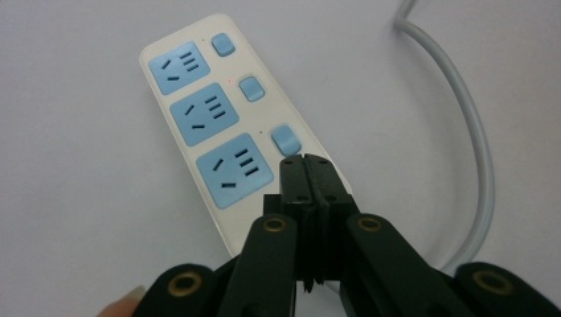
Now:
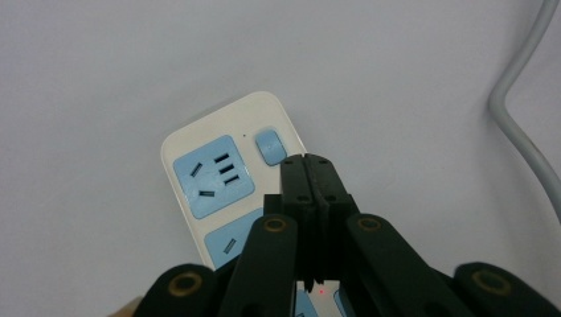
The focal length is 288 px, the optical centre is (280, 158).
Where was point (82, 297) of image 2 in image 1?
[69, 188]
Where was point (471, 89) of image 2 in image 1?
[382, 15]
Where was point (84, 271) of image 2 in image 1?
[72, 169]
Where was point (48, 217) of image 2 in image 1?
[45, 133]
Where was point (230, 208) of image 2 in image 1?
[192, 85]
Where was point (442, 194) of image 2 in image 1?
[366, 84]
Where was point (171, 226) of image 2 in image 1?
[148, 128]
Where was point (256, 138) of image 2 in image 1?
[212, 40]
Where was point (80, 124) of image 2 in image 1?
[77, 66]
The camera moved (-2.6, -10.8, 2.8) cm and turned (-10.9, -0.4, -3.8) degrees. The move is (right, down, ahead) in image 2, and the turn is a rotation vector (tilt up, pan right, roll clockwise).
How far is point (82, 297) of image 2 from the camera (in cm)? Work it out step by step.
Same point in image 1: (69, 188)
Lens distortion: small
With the camera's turn undone = (69, 188) rotated by (10.9, 0.4, 3.8) degrees = (72, 119)
Disparity in y = 119 - 297 = -178 px
Pixels from centre = 119 - 158 = -39 px
Depth = (focal length × move down - pixels from centre × move ahead) / disparity = (288 × (-10.8) - (-39) × 2.8) / (-178) = (-3110.4 - (-109.2)) / (-178) = -3001.2 / (-178) = 16.9 cm
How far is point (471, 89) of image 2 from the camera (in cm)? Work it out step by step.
Same point in image 1: (382, 15)
Lens distortion: small
With the camera's turn undone = (382, 15) rotated by (10.9, 0.4, 3.8) degrees = (409, -53)
Disparity in y = -53 - 89 = -142 px
Pixels from centre = -53 - 158 = -211 px
Depth = (focal length × move down - pixels from centre × move ahead) / disparity = (288 × (-10.8) - (-211) × 2.8) / (-142) = (-3110.4 - (-590.8)) / (-142) = -2519.6 / (-142) = 17.7 cm
